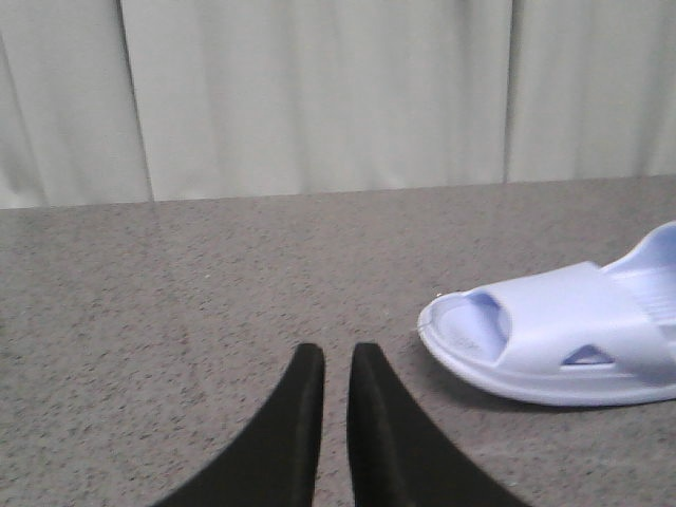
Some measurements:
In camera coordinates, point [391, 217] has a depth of 58.3 centimeters.
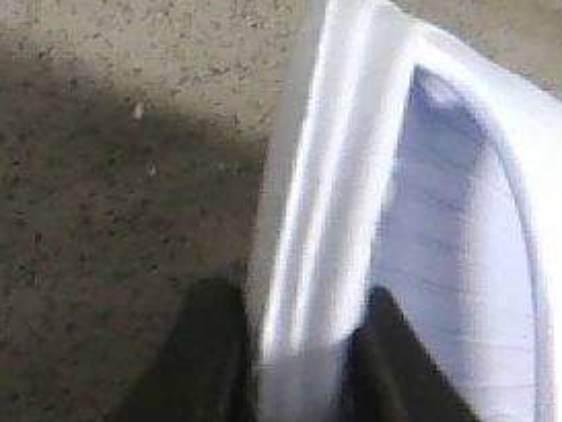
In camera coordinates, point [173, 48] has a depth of 31.0 centimeters.
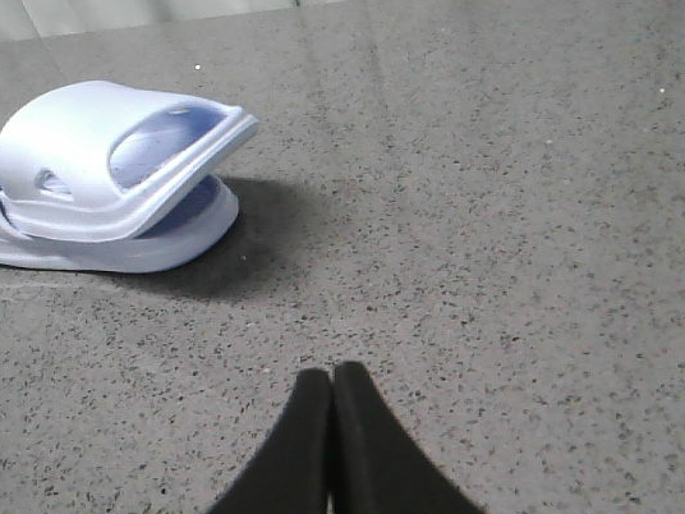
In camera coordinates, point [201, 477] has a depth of 24.7 centimeters.
